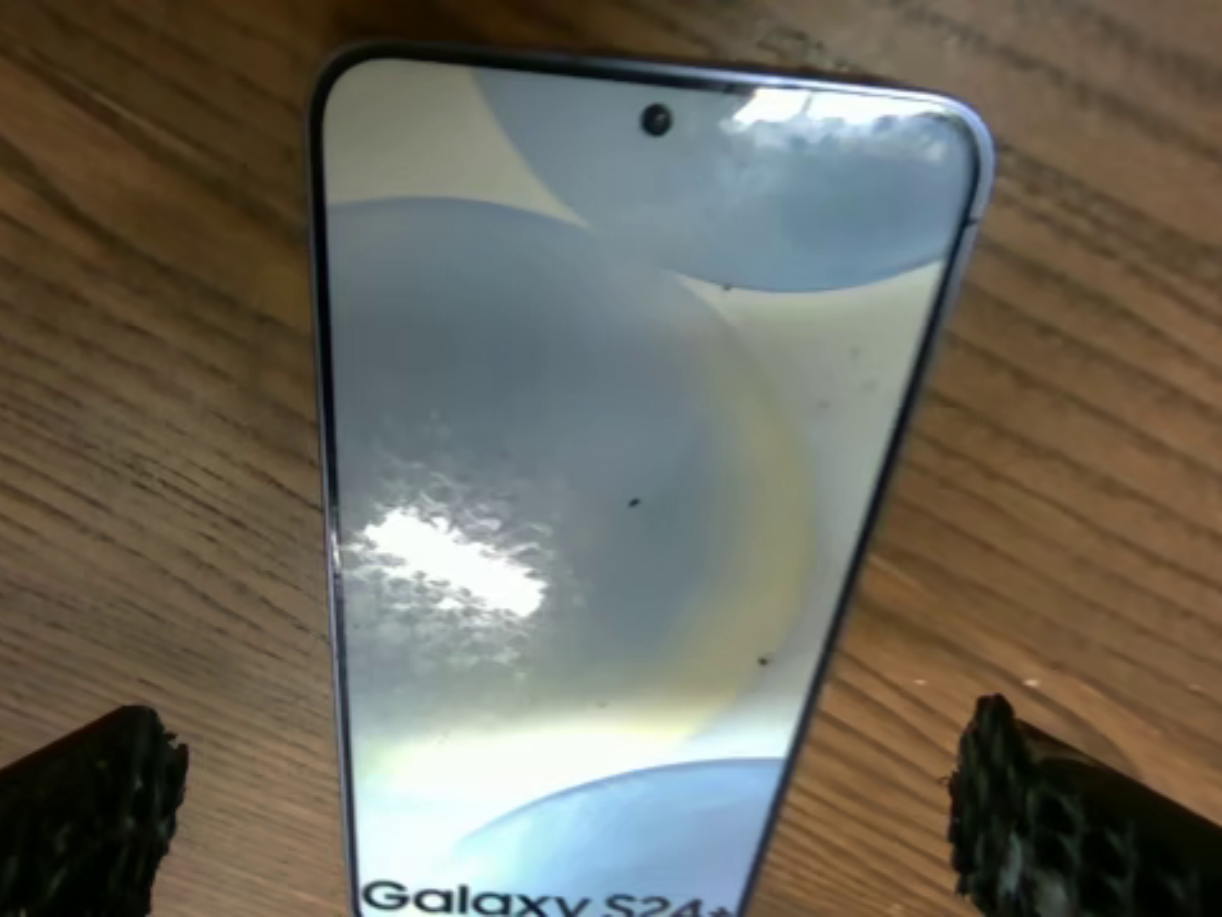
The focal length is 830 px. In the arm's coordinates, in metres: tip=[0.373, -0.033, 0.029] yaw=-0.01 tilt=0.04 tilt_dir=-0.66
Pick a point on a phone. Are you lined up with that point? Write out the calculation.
Phone: at (642, 245)
Where the gripper would land: (562, 602)
Gap right in the picture ≈ 0.009 m
Gap up in the picture ≈ 0.052 m
Picture right, in the arm's axes = (cos(yaw), sin(yaw)) = (cos(-0.01), sin(-0.01)) = (1.000, -0.010)
Picture up, in the arm's axes = (-sin(yaw), cos(yaw)) = (0.010, 1.000)
Move = gap right · picture right + gap up · picture up = 0.009 · (1.000, -0.010) + 0.052 · (0.010, 1.000) = (0.010, 0.052) m
New position = tip + move = (0.373, -0.033) + (0.010, 0.052) = (0.383, 0.019) m
Distance to move = √(0.010² + 0.052²) = 0.053 m
Lined up (within 0.02 m)? 0.053 ≥ 0.02, so no
